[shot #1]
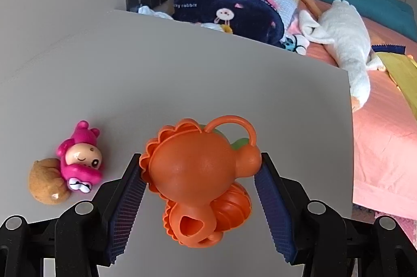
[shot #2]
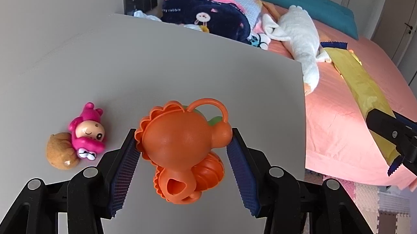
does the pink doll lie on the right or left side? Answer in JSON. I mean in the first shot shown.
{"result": "left"}
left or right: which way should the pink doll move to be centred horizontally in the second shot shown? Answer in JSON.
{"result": "right"}
